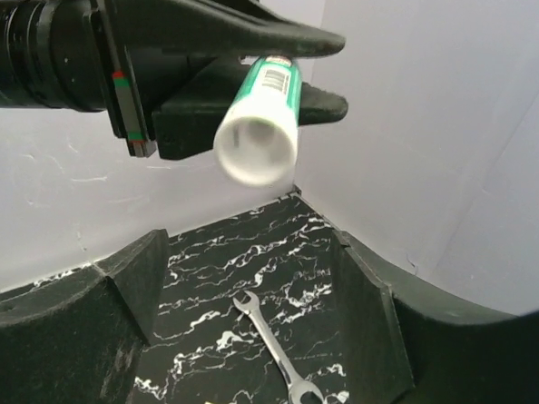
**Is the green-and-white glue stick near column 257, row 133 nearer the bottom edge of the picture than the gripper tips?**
no

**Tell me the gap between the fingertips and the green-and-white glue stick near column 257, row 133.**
6.5 centimeters

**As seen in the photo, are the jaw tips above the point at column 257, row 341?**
yes

